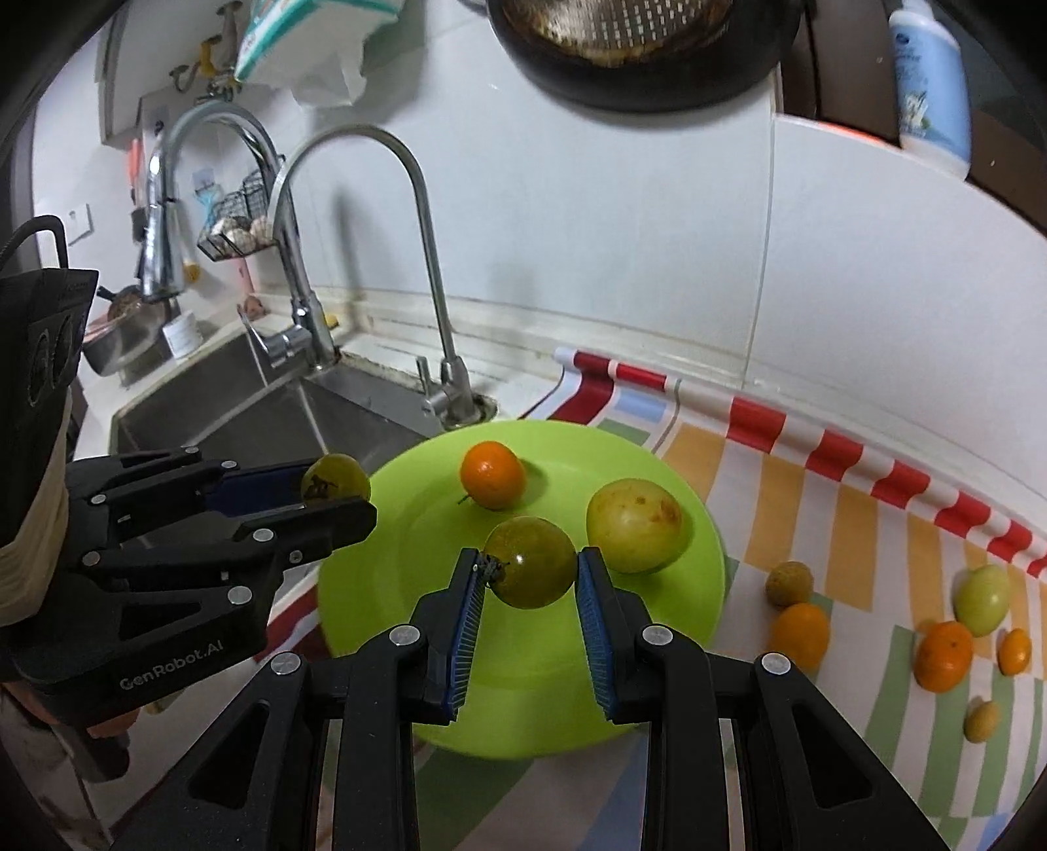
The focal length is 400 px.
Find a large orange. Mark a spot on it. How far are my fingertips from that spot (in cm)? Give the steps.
Where the fingertips would meet: pixel (532, 561), depth ≈ 12.9 cm
Large orange: pixel (492, 474), depth ≈ 22.9 cm
Ahead = object depth − fingertip depth = 22.9 − 12.9 = 10.0 cm
Right of the fingertips ≈ -2.2 cm
Down from the fingertips ≈ -2.3 cm
Total distance = √(ahead² + right² + down²) = √(10.0² + (-2.2)² + (-2.3)²) = 10.5 cm
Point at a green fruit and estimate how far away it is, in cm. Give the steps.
Pixel: (536, 554)
Edges: (522, 516), (541, 607)
Size in the image = √((541 − 522)² + (607 − 516)²) = 93 px
True size ≈ 2.7 cm
Distance from the camera = focal length × true size ÷ size in the image = 400 × 2.7 ÷ 93 = 11.6 cm
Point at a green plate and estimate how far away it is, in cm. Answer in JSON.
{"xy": [529, 704], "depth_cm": 14.8}
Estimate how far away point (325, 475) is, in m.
0.142
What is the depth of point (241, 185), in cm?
55.3
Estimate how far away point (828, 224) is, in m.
0.174
